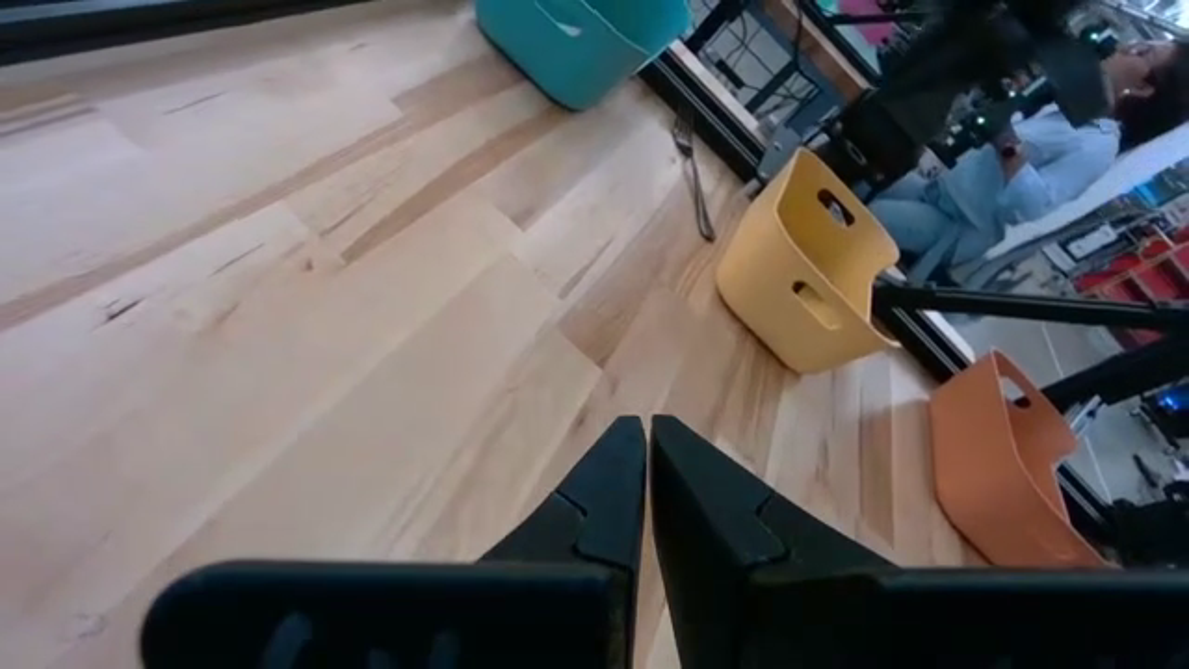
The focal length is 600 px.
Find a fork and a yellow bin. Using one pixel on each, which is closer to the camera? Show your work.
Fork: pixel (682, 127), depth ≈ 62.6 cm
Yellow bin: pixel (786, 268), depth ≈ 43.1 cm
Compare the depths: 43.1 < 62.6
Closer: yellow bin
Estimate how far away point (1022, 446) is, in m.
0.627
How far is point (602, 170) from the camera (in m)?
0.480
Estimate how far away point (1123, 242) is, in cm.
380.9
